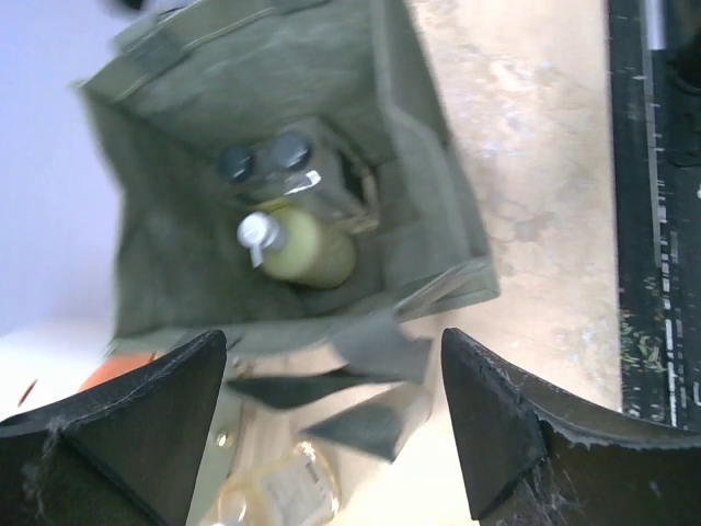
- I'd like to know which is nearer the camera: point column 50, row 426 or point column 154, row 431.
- Point column 50, row 426.
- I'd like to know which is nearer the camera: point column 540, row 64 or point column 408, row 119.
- Point column 408, row 119.
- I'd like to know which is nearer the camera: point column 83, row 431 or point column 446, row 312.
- Point column 83, row 431.
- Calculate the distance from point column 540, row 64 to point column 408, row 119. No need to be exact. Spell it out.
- Thirty-four centimetres.
